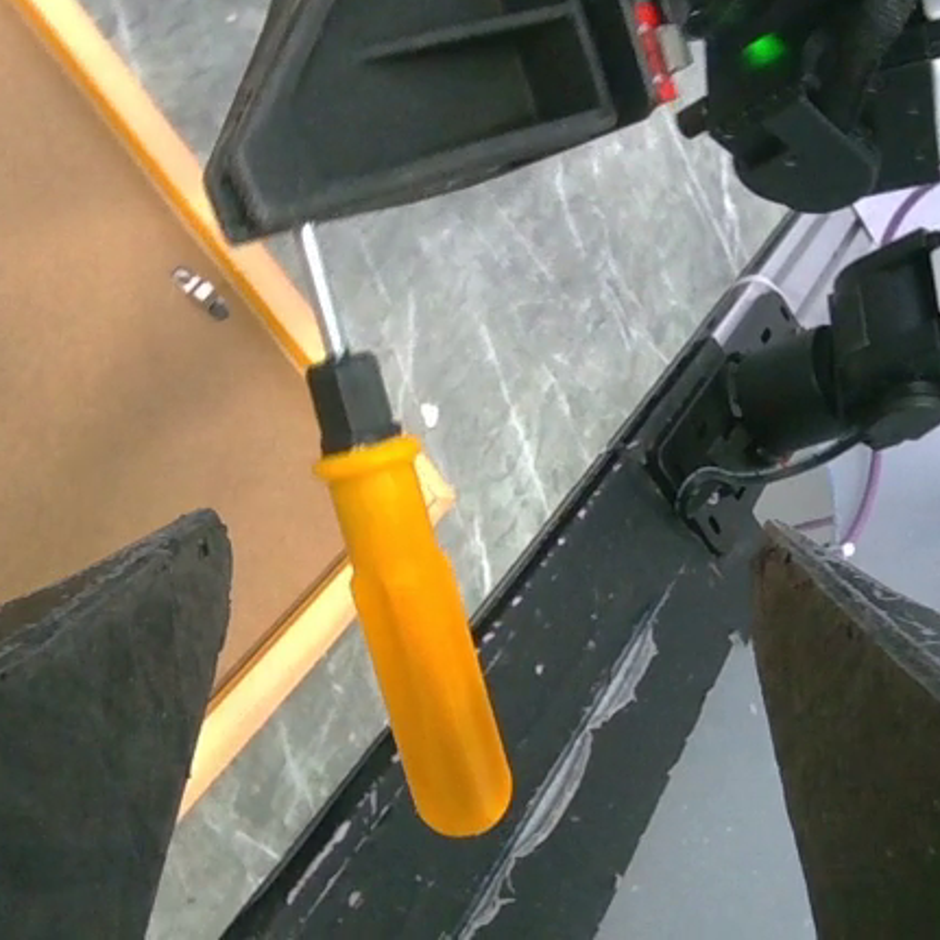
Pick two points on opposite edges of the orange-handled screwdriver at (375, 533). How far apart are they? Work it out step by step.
Actual size ≈ 1.5 cm
Opposite edges: (345, 542), (427, 519)
Size in pixels = √((427 - 345)² + (542 - 519)²) = 85 px
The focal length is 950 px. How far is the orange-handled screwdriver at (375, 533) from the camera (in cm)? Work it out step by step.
Depth = focal length · actual size / size in pixels = 950 · 1.5 / 85 = 16.8 cm
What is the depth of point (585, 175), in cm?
52.2
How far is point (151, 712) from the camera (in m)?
0.12
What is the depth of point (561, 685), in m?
0.40
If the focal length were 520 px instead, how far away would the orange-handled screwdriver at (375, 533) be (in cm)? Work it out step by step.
Depth = focal length · actual size / size in pixels = 520 · 1.5 / 85 = 9.2 cm
